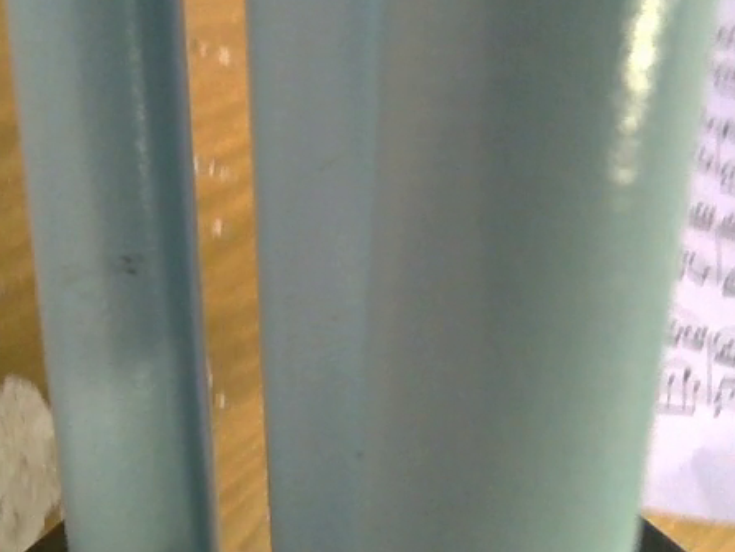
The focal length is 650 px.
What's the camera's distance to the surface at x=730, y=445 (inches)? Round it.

about 9 in

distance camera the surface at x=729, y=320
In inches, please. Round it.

about 9 in

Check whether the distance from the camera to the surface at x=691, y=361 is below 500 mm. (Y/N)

Y

